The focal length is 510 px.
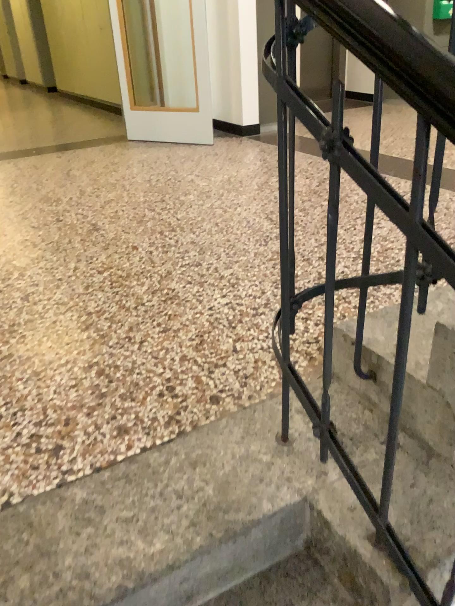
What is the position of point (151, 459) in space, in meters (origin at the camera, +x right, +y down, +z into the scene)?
(-0.17, 0.37, 1.15)

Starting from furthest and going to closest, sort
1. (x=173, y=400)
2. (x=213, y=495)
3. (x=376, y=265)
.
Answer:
(x=376, y=265)
(x=173, y=400)
(x=213, y=495)

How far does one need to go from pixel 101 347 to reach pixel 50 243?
1078 mm

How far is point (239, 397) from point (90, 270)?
3.53ft

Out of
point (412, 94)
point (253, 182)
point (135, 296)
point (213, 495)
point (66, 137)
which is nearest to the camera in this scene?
point (412, 94)

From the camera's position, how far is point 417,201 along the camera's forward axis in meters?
0.66

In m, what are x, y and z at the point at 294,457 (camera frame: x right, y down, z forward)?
(0.15, 0.36, 1.13)

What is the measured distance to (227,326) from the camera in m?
1.67

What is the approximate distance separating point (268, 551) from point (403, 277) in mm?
704

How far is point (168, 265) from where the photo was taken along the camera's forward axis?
214 centimetres

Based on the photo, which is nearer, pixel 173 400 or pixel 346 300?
pixel 173 400

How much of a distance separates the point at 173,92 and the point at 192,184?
1809 millimetres

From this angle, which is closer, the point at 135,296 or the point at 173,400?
the point at 173,400

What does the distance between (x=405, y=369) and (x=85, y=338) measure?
101cm

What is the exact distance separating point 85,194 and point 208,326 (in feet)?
6.27

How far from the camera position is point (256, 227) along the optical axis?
2492mm

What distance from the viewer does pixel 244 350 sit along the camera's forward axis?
1548 millimetres

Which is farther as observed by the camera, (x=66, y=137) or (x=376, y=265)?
(x=66, y=137)

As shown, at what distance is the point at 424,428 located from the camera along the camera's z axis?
1.11m

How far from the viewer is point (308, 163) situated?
3.70m

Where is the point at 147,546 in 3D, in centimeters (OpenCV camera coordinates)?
(-15, 47, 95)

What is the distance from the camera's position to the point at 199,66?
405 cm

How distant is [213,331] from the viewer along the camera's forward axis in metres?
1.65
